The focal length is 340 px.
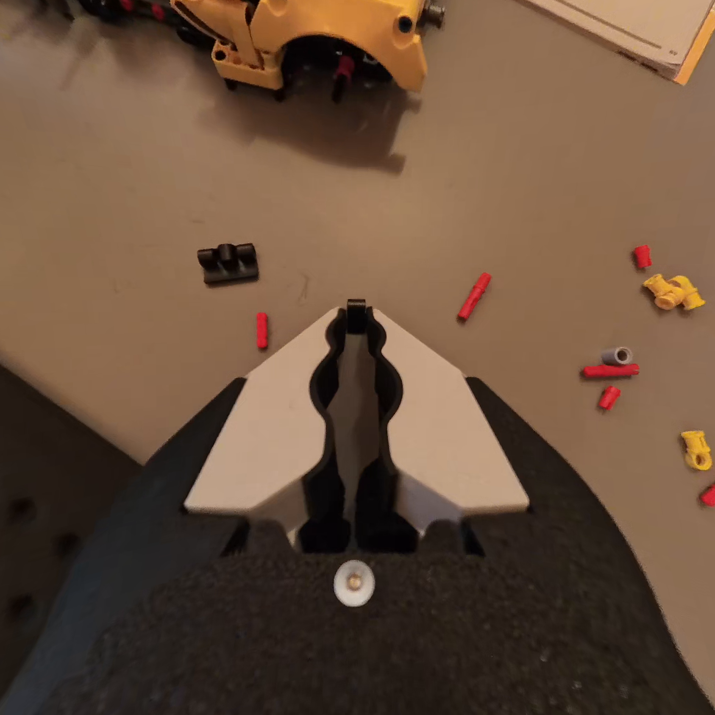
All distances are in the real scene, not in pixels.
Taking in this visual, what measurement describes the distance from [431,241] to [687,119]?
0.478ft

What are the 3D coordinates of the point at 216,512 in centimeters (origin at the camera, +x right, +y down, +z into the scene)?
(-2.6, 2.8, 6.4)

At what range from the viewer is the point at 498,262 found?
6.20 inches

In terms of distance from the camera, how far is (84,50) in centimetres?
16.5

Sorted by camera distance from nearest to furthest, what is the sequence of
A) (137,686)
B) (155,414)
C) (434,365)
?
(137,686) → (434,365) → (155,414)

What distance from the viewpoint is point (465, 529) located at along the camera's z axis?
6.2 cm

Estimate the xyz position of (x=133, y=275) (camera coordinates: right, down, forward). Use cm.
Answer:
(-10.1, -3.8, 15.5)

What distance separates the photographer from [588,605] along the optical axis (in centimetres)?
5.1

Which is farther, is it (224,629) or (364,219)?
(364,219)

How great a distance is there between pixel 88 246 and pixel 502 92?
0.696ft

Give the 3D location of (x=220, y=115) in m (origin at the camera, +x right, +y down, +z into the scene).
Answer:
(-0.066, -0.118, 0.163)

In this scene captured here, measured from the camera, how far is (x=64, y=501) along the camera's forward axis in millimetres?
127

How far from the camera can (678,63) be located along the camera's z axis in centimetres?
16.4

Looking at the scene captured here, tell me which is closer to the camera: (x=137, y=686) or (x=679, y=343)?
(x=137, y=686)

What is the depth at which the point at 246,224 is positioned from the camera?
15.8 centimetres

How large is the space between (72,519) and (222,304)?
96mm

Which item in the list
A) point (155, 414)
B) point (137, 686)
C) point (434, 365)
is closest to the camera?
point (137, 686)

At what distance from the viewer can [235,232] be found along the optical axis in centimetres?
15.7

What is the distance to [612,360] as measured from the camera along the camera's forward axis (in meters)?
0.148

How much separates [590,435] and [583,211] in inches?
4.14

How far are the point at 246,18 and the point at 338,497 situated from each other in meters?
0.196

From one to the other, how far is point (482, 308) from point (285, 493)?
4.87 inches

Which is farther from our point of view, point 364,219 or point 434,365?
point 364,219
